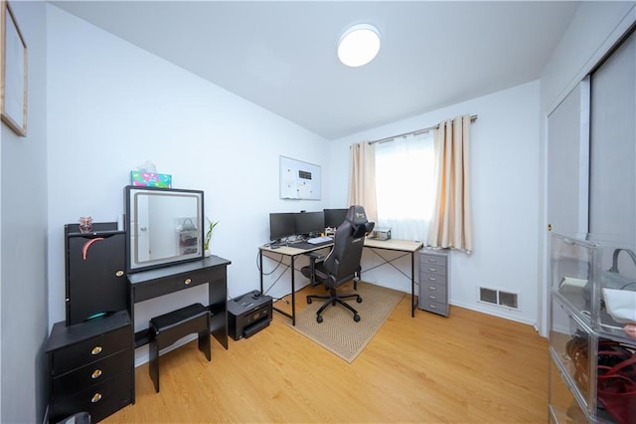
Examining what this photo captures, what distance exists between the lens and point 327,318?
7.17ft

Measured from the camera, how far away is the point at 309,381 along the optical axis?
142 cm

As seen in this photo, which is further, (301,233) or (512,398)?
(301,233)

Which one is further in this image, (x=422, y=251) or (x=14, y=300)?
(x=422, y=251)

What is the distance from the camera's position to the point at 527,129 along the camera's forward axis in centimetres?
202

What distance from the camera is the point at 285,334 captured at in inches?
75.9

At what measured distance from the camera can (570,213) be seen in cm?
141

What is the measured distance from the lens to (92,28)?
4.49 feet

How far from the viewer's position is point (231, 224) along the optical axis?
215 cm

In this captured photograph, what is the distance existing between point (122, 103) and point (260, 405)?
93.7 inches

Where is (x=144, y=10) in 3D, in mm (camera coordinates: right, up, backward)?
(-1135, 1317, -1267)

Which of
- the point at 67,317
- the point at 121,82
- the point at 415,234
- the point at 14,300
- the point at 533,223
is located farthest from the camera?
the point at 415,234

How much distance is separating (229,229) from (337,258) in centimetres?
122

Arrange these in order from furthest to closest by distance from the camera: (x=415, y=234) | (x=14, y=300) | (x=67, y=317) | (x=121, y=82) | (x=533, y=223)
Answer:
(x=415, y=234), (x=533, y=223), (x=121, y=82), (x=67, y=317), (x=14, y=300)

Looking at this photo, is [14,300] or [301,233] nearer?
[14,300]

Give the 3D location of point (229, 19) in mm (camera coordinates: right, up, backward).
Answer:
(-612, 1323, -1331)

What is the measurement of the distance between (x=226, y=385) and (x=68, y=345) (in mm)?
929

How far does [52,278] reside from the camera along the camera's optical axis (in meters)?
1.24

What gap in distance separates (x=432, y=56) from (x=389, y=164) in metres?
1.41

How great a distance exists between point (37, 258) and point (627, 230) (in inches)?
122

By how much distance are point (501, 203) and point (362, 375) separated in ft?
7.55

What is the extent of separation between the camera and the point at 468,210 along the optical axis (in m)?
2.29

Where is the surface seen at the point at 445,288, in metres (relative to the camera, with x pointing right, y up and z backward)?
(1.45, -0.86, -2.20)
